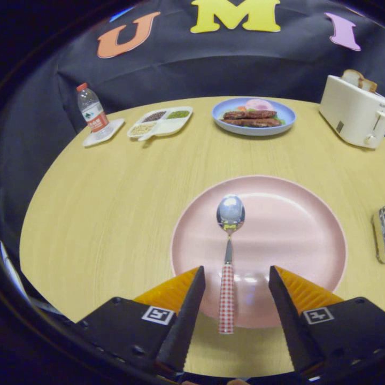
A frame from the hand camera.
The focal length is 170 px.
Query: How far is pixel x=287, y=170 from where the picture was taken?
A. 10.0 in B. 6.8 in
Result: A. 10.0 in
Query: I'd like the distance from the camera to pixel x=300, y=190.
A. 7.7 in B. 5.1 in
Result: A. 7.7 in
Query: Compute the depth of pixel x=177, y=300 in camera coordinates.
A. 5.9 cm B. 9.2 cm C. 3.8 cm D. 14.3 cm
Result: B. 9.2 cm
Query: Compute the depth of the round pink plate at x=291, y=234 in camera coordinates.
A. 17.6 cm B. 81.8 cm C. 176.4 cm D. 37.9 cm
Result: A. 17.6 cm
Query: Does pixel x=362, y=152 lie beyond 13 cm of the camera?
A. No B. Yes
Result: B. Yes
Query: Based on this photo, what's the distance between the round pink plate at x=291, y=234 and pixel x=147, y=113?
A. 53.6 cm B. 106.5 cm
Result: A. 53.6 cm
